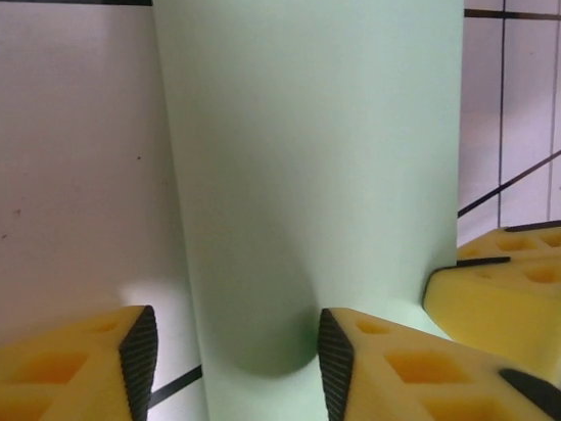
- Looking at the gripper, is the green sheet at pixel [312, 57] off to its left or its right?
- right
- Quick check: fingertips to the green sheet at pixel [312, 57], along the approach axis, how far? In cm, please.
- roughly 3cm
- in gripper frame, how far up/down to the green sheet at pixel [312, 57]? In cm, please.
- up by 5cm
